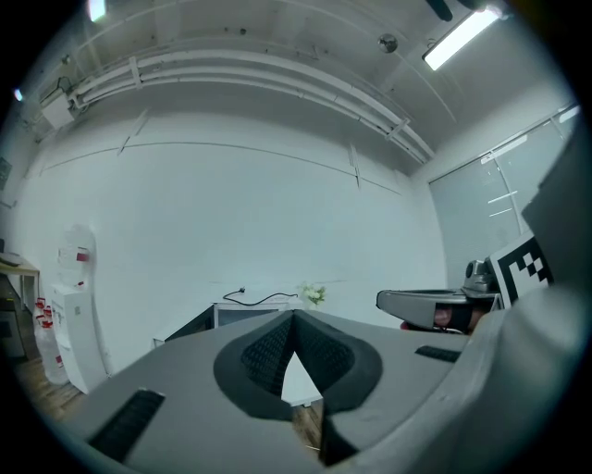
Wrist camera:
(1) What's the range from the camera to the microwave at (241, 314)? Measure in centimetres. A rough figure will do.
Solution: 62 centimetres
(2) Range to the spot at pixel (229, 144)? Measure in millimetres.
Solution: 1149 millimetres
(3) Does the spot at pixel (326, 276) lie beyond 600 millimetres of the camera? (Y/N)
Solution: Y
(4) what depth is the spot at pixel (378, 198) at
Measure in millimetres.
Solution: 1602 millimetres
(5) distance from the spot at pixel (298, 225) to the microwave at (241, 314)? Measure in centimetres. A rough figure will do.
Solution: 78 centimetres
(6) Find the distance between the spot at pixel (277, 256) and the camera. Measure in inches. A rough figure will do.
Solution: 41 inches
